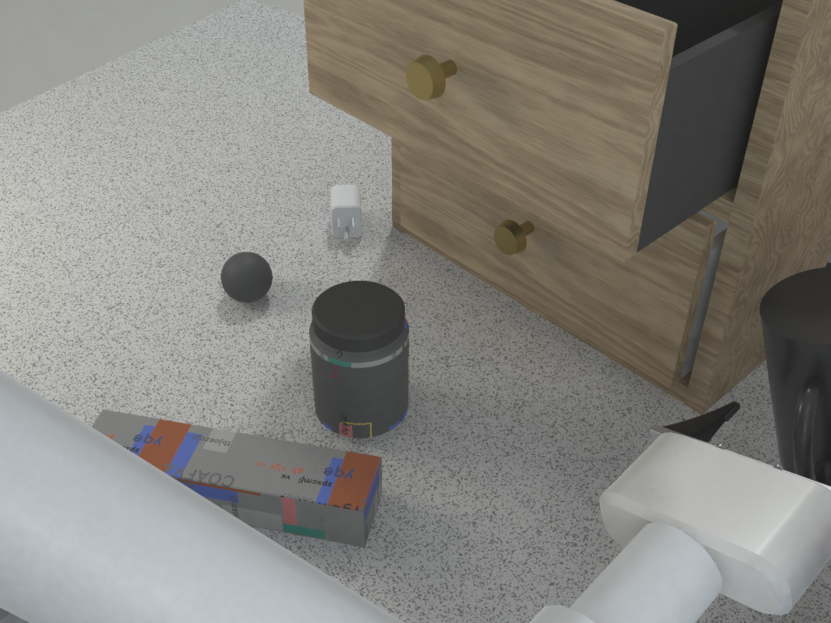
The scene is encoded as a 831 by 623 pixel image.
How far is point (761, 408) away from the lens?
76.5 cm

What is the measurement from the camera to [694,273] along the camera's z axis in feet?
2.261

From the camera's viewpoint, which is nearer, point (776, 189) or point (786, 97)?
point (786, 97)

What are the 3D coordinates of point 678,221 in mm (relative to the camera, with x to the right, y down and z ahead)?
(163, -56, 631)

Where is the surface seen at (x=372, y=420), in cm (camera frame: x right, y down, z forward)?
(-3.0, 7.7, 72.0)

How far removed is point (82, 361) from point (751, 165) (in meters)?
0.516

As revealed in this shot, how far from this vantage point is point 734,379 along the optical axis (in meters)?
0.774

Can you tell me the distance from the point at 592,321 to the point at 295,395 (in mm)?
235

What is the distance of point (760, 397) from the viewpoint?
0.774 meters

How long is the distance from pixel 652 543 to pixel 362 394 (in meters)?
0.263

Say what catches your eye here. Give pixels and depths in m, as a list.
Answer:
- mug [800, 370]: 0.553 m
- ball [246, 277]: 0.829 m

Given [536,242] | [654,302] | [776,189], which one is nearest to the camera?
[776,189]

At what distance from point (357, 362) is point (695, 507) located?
0.844ft

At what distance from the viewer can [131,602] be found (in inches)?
12.99

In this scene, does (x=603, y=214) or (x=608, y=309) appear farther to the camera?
(x=608, y=309)

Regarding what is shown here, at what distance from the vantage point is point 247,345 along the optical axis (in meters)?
0.815

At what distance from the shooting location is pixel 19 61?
264.6 centimetres

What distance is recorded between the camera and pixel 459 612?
2.051ft
